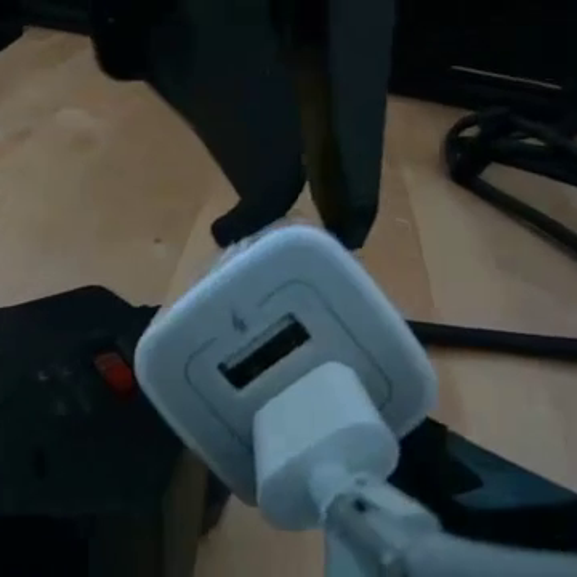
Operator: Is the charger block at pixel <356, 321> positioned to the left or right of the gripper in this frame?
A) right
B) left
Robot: A
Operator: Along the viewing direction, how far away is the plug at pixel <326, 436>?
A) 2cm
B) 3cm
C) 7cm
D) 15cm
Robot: C
